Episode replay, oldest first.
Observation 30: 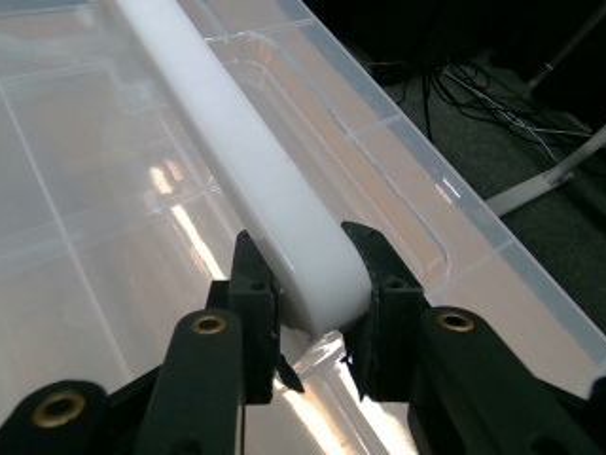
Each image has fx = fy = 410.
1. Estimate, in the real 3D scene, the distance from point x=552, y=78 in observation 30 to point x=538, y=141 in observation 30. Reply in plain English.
The direct distance between point x=552, y=78 in observation 30 and point x=538, y=141 in observation 30 works out to 0.31m.
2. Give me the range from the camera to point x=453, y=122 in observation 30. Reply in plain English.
Point x=453, y=122 in observation 30 sits 1.59m from the camera.
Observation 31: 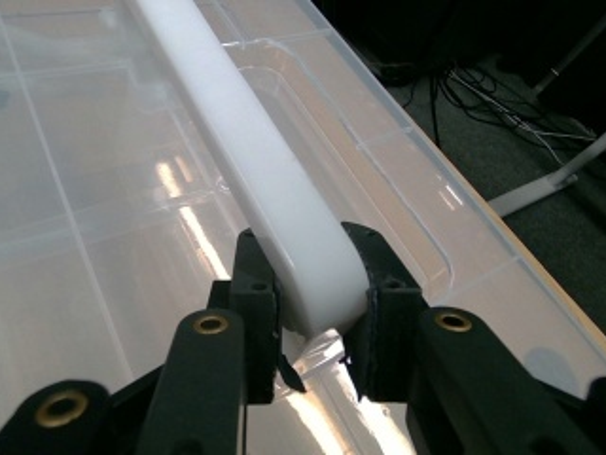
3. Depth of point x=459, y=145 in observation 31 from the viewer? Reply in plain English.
Along the camera's viewing axis, point x=459, y=145 in observation 31 is 1.56m out.
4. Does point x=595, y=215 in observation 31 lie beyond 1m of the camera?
yes
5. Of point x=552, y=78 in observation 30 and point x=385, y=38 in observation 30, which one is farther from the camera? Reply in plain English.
Ranking point x=385, y=38 in observation 30 and point x=552, y=78 in observation 30 by depth, the farther comes out as point x=552, y=78 in observation 30.
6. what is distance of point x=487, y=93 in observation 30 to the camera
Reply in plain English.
Point x=487, y=93 in observation 30 lies at roughly 1.75m from the camera.
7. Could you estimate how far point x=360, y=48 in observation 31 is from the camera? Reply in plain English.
The camera is separated from point x=360, y=48 in observation 31 by 1.66m.
